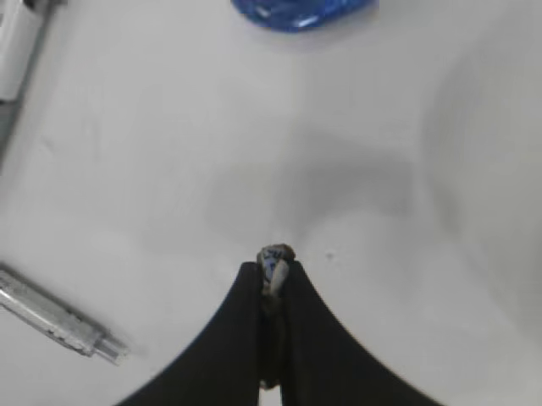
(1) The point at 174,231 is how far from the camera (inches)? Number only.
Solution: 6.1
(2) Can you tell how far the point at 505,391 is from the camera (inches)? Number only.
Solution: 6.6
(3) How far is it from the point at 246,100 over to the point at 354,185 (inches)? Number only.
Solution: 1.9
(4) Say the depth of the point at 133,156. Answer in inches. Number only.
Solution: 5.8
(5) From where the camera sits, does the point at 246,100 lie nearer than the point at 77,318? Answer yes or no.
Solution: Yes.
